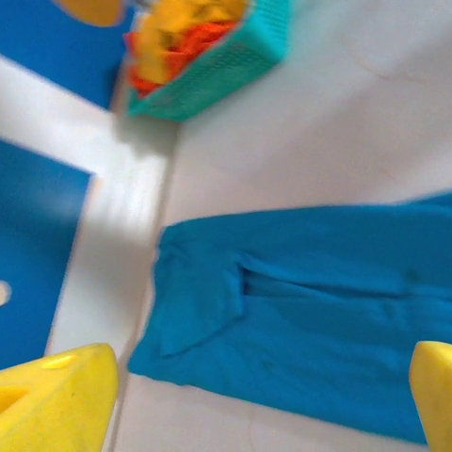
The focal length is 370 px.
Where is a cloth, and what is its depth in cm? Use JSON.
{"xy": [298, 311], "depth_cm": 39.8}
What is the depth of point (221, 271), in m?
0.490
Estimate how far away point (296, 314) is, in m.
0.398
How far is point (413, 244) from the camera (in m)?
0.328
